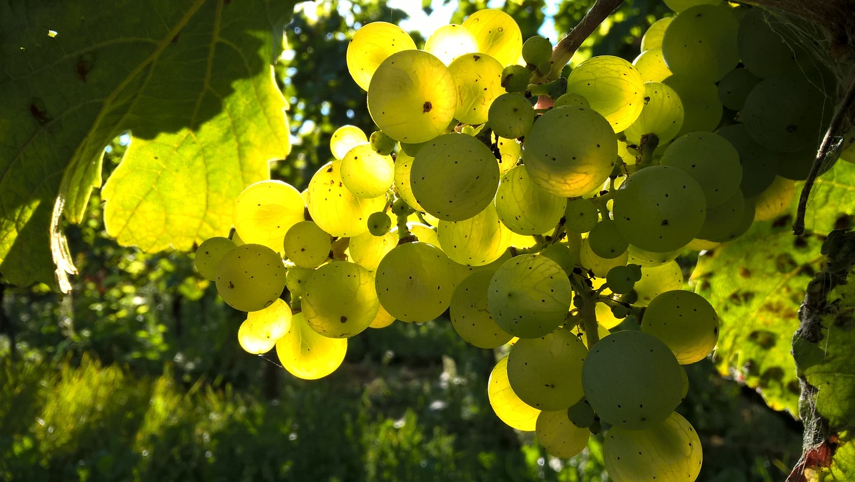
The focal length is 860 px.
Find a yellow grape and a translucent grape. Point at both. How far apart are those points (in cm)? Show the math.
Yellow grape: pixel (412, 97), depth ≈ 13.7 cm
Translucent grape: pixel (632, 380), depth ≈ 12.2 cm
Difference in the image plane ≈ 5.3 cm
Depth difference = 13.7 - 12.2 = 1.5 cm
Distance = √(difference in the image plane² + depth difference²) = √(5.3² + 1.5²) = 5.5 cm
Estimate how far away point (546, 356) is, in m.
0.135
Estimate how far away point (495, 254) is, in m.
0.151
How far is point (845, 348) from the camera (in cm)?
15.3
